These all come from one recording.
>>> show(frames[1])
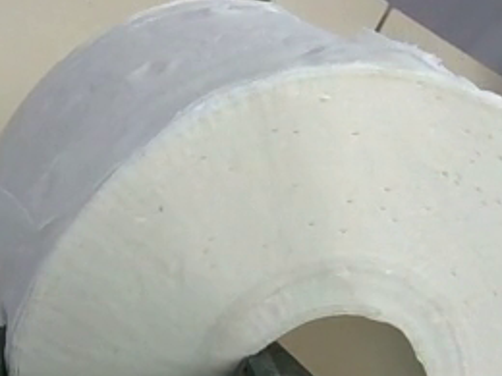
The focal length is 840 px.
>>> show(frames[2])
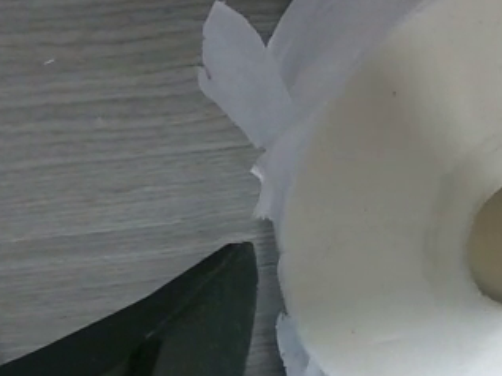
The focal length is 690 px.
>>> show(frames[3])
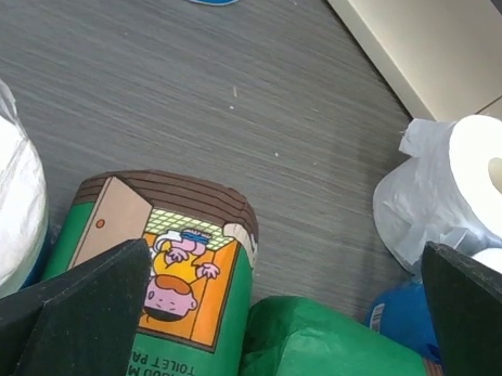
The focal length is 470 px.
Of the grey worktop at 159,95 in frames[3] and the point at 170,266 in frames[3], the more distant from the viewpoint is the grey worktop at 159,95 in frames[3].
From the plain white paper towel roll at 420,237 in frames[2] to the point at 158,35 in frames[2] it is 12 centimetres.
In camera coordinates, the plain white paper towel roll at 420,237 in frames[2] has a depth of 13 centimetres.
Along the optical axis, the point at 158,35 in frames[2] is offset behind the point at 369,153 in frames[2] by 9 centimetres.
